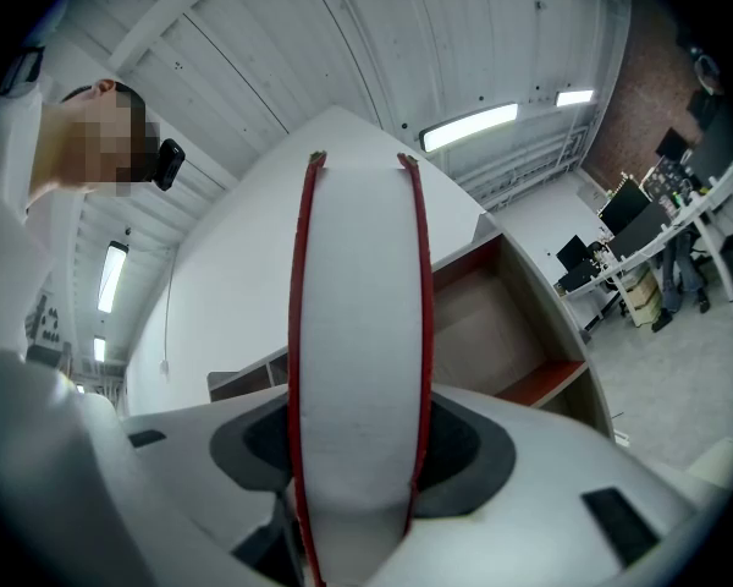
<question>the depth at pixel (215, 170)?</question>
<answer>38.4 inches</answer>
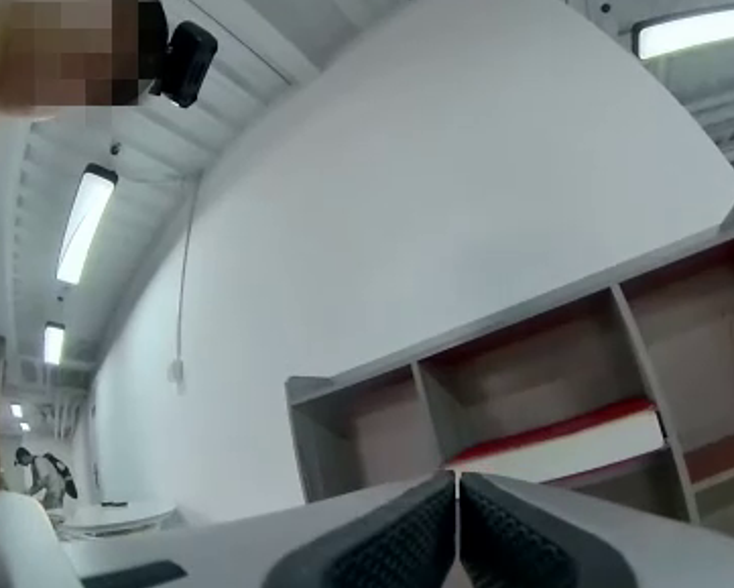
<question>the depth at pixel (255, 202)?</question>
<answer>50.4 inches</answer>
